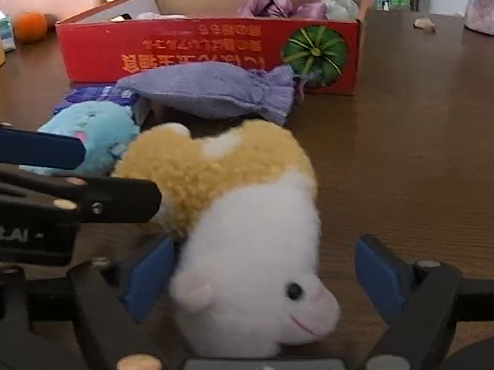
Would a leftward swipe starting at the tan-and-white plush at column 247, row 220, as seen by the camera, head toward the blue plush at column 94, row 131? Yes
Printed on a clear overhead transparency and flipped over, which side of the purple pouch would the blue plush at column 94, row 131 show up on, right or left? Right
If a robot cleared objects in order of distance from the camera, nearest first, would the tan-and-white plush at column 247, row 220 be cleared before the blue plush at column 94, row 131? Yes
